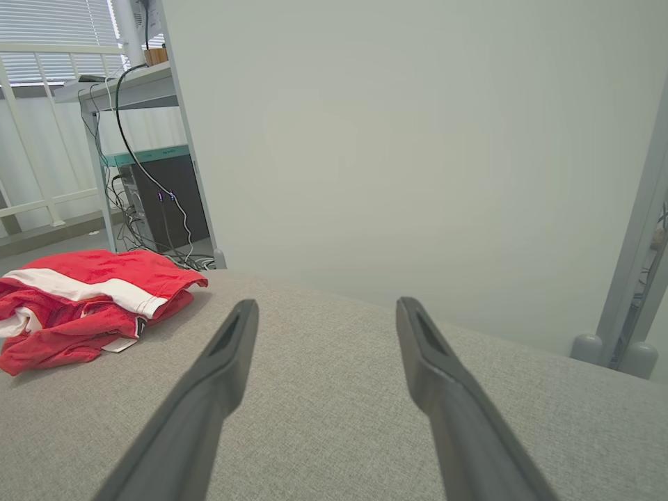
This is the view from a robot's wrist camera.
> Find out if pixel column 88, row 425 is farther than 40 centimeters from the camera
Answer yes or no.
No.
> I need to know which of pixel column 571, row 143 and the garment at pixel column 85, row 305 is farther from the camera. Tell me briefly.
Pixel column 571, row 143 is further away.
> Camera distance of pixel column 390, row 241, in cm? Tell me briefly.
Looks like 72.1 centimeters.
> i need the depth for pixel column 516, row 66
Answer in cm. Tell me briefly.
It's roughly 50.7 centimeters from the lens.
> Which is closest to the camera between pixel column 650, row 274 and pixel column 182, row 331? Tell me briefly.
Closer: pixel column 182, row 331
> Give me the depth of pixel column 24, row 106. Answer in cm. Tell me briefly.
The camera is 172.2 centimeters from pixel column 24, row 106.
